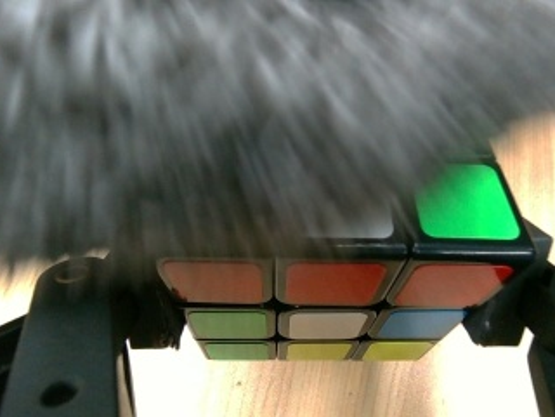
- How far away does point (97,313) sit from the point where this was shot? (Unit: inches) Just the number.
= 2.4
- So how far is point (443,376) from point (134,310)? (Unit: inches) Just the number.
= 4.5
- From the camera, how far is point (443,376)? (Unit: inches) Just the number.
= 5.3
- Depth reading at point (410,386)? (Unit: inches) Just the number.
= 5.4
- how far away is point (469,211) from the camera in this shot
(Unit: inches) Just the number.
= 2.7
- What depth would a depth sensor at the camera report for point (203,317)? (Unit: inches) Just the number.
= 3.2
